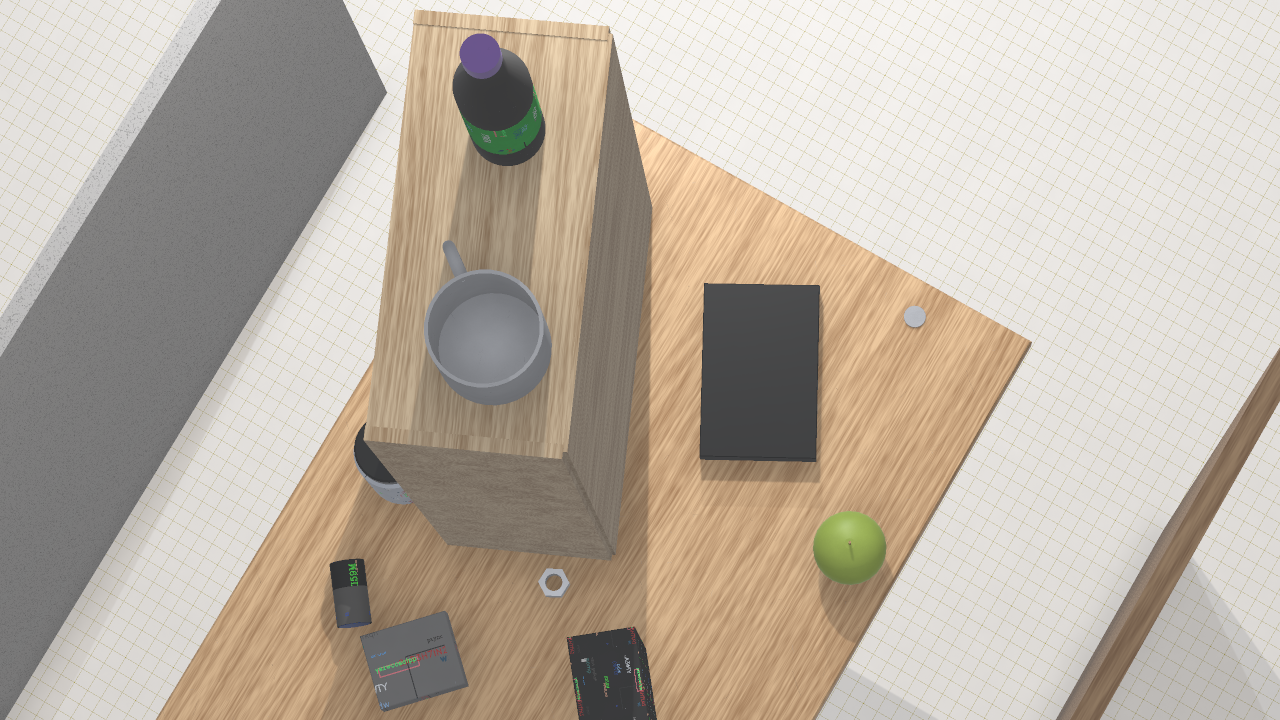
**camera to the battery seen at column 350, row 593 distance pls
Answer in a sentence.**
From where the picture was taken, the battery seen at column 350, row 593 is about 3.46 m away.

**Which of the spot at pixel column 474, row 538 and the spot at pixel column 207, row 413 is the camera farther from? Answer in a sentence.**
Checking the spot at pixel column 474, row 538 against the spot at pixel column 207, row 413, the farther from the camera turns out to be the spot at pixel column 207, row 413.

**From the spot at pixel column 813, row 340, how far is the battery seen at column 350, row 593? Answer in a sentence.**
Measured point to point, the spot at pixel column 813, row 340 and the battery seen at column 350, row 593 are 0.50 m apart.

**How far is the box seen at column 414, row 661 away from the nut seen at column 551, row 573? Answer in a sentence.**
The real-world distance between the box seen at column 414, row 661 and the nut seen at column 551, row 573 is approximately 0.15 m.

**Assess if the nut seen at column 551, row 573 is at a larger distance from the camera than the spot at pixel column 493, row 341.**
Yes

